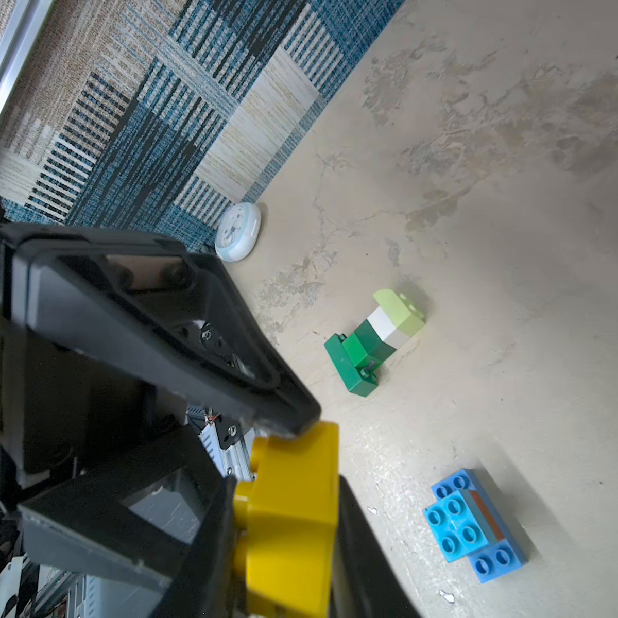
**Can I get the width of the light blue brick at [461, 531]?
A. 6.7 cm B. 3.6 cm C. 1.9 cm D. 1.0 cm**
B

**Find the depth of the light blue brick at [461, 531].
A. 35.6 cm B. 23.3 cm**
B

